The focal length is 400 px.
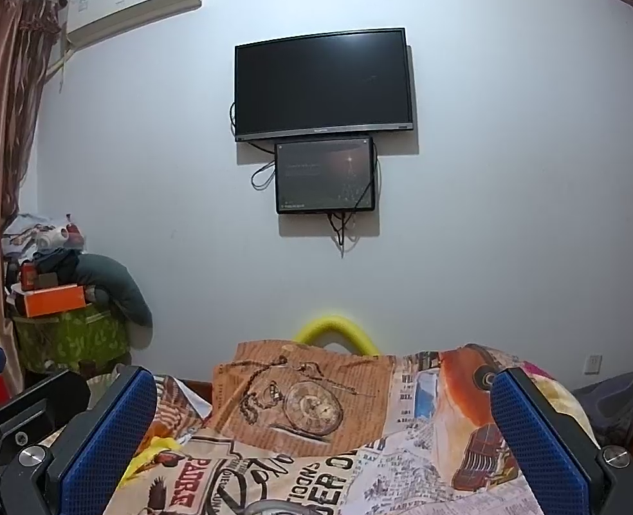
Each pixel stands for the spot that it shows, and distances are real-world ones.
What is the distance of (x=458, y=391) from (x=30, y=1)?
279.4 centimetres

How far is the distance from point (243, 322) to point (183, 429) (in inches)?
29.37

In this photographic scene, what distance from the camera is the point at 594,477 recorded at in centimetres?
5.6

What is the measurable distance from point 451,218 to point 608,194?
0.76 meters

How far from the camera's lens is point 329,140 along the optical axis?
60.20 inches

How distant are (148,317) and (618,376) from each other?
2242 millimetres

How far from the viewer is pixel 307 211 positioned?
1590 mm

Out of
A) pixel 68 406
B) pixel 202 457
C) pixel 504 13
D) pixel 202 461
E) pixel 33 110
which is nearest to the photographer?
pixel 68 406

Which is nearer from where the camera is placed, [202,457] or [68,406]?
[68,406]

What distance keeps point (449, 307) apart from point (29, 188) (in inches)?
92.84

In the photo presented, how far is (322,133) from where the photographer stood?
153.6cm

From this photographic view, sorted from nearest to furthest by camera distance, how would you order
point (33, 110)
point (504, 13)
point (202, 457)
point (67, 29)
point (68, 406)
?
point (68, 406) → point (202, 457) → point (504, 13) → point (67, 29) → point (33, 110)

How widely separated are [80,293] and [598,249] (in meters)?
2.25

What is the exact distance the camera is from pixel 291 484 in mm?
510

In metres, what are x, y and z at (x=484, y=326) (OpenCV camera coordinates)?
(0.713, 0.292, 1.564)

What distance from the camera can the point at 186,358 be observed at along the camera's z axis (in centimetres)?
185.0

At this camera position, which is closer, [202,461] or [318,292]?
[202,461]

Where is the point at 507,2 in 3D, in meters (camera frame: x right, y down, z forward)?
(0.856, -1.144, 1.364)

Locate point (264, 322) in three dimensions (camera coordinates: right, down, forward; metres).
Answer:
(-0.231, 0.287, 1.748)

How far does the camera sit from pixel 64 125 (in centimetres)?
186.4

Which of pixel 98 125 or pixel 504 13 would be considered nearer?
pixel 504 13

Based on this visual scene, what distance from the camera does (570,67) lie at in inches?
53.10

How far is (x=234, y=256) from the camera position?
173.8 centimetres
